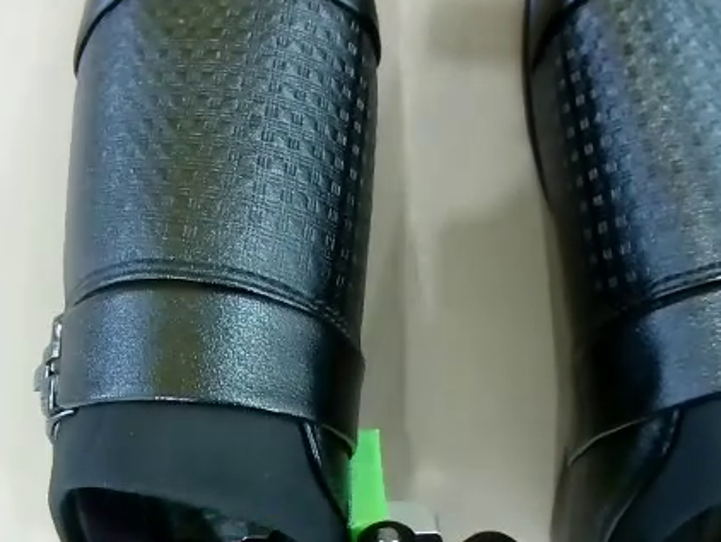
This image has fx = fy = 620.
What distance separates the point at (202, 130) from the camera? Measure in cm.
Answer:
12.1 centimeters
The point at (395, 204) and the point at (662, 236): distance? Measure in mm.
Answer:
85 millimeters
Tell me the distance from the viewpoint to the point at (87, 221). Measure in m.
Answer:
0.123 meters
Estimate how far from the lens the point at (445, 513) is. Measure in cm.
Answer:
21.3 centimeters
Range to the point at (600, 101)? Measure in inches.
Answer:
5.3 inches
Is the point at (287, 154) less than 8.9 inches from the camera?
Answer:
Yes
